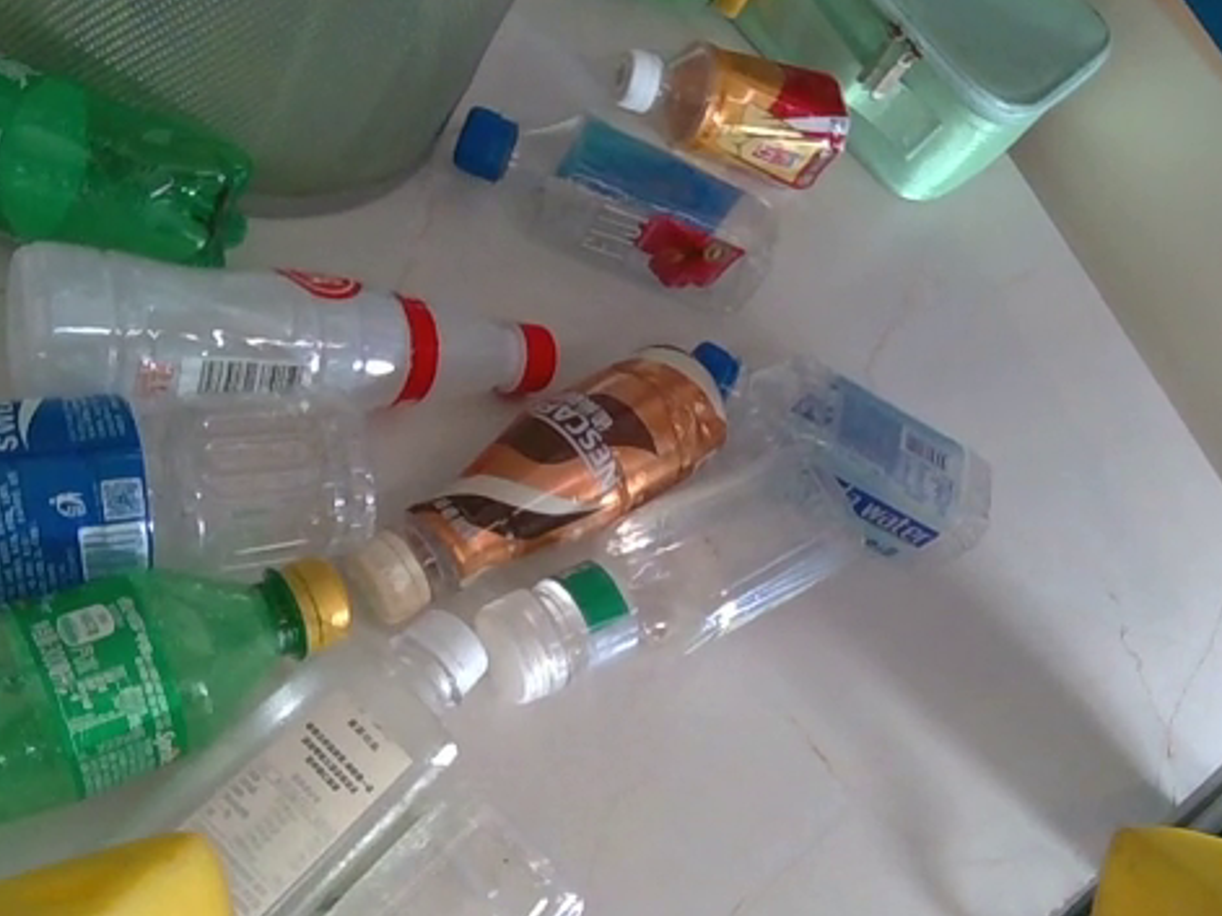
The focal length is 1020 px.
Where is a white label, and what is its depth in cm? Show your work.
Position in the image: (276, 818)
Endpoints: (247, 767), (332, 858)
Apparent size = sqrt((332 - 247)^2 + (858 - 767)^2) = 125 px
Real size: about 3.6 cm
Distance = focal length * real size / apparent size = 1020 * 3.6 / 125 = 29.4 cm
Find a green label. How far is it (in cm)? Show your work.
Position in the image: (99, 660)
Endpoints: (70, 590), (141, 774)
Apparent size = sqrt((141 - 70)^2 + (774 - 590)^2) = 197 px
Real size: about 5.7 cm
Distance = focal length * real size / apparent size = 1020 * 5.7 / 197 = 29.5 cm
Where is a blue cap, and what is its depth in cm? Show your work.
Position in the image: (483, 149)
Endpoints: (473, 175), (497, 115)
Apparent size = sqrt((497 - 473)^2 + (175 - 115)^2) = 65 px
Real size: about 3.0 cm
Distance = focal length * real size / apparent size = 1020 * 3.0 / 65 = 47.1 cm
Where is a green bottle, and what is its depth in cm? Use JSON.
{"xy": [1, 144], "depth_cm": 34.0}
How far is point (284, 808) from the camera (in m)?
0.288
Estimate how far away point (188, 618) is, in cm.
30.2
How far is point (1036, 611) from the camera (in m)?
0.557
